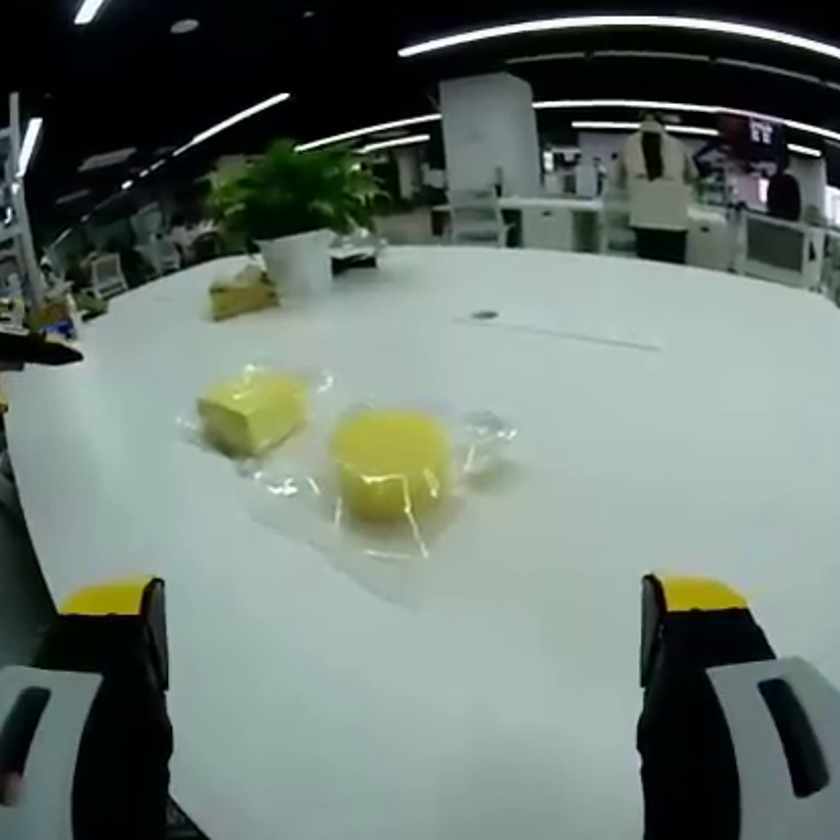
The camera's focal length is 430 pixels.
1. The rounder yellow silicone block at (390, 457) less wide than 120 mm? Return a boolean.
true
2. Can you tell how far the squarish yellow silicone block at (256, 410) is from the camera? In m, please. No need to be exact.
0.34 m
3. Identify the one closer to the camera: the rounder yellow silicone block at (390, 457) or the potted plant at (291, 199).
the rounder yellow silicone block
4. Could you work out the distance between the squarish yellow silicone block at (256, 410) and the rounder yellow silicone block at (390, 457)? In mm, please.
137 mm
